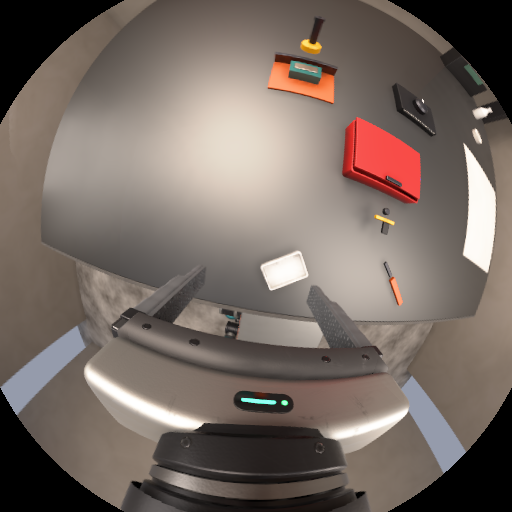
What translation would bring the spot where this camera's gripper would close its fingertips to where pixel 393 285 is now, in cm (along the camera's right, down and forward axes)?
(38.1, 4.7, 16.7)

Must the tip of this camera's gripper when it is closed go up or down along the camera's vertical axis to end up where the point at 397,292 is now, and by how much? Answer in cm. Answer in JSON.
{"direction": "down", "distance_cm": 7.0}

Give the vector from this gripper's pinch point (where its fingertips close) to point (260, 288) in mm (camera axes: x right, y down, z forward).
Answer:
(8, 39, 187)

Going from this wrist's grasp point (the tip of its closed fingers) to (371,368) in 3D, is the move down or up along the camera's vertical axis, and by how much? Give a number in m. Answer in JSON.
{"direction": "down", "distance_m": 0.017}

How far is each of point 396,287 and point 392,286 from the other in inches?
0.71

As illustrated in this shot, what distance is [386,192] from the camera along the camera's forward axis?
12.56 inches

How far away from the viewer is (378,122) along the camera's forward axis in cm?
29.0

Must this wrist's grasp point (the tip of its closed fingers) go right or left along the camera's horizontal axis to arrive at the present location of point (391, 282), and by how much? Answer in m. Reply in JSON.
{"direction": "right", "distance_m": 0.369}

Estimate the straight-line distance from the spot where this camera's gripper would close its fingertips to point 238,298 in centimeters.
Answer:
20.9

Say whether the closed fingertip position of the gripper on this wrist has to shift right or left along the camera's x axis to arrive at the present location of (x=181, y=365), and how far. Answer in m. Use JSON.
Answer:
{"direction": "left", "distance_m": 0.028}

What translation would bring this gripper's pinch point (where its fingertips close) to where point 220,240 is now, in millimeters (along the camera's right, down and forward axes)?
(-79, -69, 166)

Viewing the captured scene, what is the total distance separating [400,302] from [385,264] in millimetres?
157

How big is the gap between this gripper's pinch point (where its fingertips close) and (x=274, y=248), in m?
0.179

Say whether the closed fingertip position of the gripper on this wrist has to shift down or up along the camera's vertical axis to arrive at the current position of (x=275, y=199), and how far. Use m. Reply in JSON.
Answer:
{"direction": "up", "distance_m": 0.154}

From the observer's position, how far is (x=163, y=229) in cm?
36.9

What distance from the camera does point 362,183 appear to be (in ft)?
1.076

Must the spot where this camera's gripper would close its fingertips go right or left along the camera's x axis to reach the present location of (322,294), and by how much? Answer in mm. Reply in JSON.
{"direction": "right", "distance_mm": 70}

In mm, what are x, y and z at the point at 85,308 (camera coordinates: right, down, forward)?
(-2179, 671, 1374)

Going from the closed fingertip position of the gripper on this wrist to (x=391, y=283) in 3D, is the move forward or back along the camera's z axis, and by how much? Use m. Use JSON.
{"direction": "forward", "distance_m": 0.166}
